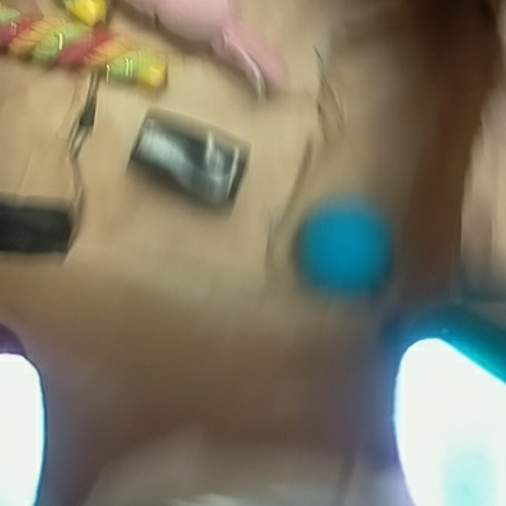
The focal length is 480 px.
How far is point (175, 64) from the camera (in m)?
0.219
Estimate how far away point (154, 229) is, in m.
0.224
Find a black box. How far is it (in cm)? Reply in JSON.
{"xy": [16, 225], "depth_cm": 21.9}
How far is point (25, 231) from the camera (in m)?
0.220
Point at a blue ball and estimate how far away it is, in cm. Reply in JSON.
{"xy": [348, 244], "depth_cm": 18.8}
